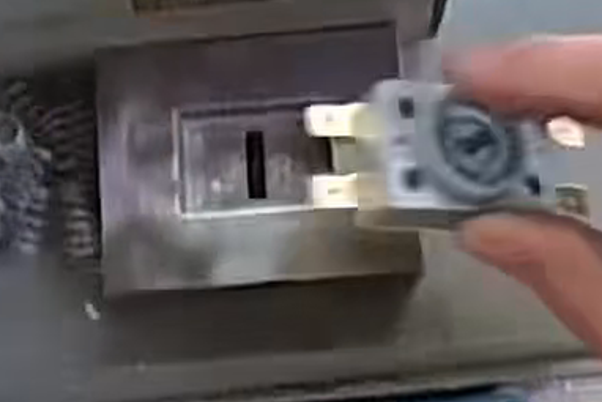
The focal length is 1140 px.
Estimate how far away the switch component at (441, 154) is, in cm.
22.9
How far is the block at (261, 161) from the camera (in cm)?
30.3
